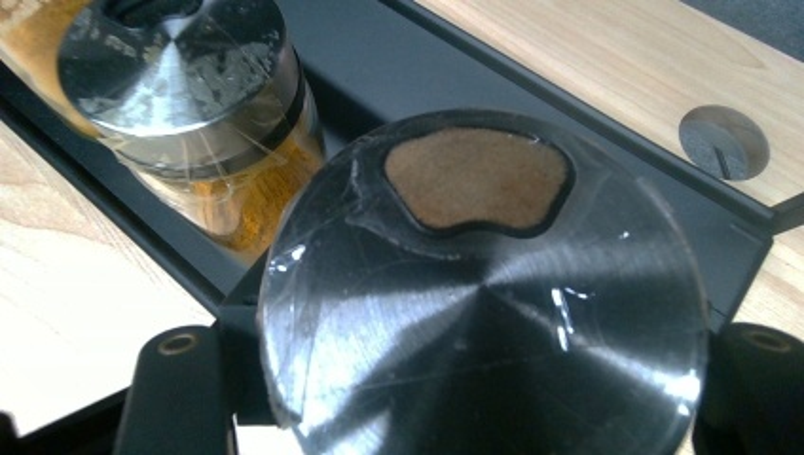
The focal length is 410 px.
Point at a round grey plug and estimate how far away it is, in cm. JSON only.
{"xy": [723, 143], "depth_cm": 24.2}
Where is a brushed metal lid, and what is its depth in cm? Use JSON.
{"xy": [493, 321], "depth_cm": 6.5}
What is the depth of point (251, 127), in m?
0.102
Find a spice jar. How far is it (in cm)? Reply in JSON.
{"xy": [484, 285], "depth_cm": 6.7}
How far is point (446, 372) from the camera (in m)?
0.062
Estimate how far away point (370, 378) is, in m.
0.063
